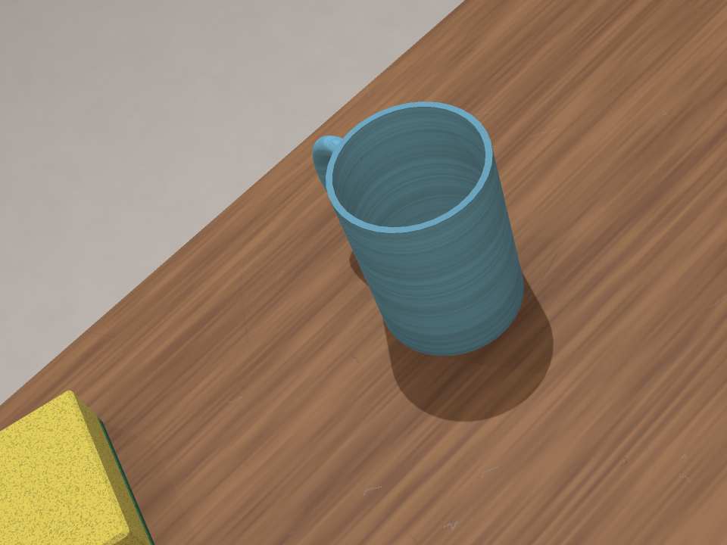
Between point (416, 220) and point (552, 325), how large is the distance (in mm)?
87

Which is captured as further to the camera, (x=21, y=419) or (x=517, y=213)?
(x=517, y=213)

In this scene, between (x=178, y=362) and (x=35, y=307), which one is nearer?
(x=178, y=362)

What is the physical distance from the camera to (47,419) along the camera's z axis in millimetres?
497

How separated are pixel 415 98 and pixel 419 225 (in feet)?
0.669

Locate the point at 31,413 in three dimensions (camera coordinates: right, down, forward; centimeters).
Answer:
(-16.1, 6.8, 50.2)

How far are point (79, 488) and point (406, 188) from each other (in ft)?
0.682

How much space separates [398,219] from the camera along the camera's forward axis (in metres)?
0.518

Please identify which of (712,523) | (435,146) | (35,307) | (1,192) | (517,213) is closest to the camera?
(712,523)

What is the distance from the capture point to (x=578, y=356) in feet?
1.586

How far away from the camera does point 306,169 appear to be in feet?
1.962

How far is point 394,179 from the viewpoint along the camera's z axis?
497mm

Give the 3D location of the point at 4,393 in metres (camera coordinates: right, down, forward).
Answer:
(-0.562, 0.190, 1.617)

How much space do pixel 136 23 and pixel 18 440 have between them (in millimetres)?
1715

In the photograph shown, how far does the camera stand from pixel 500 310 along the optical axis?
48.8 cm

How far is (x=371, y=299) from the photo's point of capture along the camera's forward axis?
533mm

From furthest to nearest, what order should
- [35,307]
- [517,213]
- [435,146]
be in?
[35,307]
[517,213]
[435,146]

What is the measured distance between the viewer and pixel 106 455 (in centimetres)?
49.5

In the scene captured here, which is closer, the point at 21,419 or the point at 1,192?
the point at 21,419

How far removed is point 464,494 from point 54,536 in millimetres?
183

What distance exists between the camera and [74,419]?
1.617 ft

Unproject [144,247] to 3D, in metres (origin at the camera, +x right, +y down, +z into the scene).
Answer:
(-0.365, -0.041, 1.720)

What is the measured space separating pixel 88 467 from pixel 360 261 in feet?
0.516
